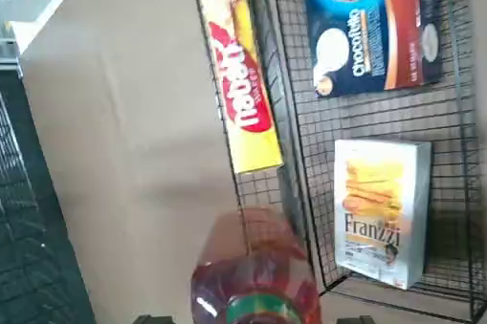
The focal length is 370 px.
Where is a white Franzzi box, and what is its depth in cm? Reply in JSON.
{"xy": [382, 209], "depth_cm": 39.3}
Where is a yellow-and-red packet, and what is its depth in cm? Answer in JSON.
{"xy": [243, 90], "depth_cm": 25.8}
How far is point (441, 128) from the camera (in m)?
0.376
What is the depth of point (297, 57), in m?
0.478
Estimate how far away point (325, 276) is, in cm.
54.2
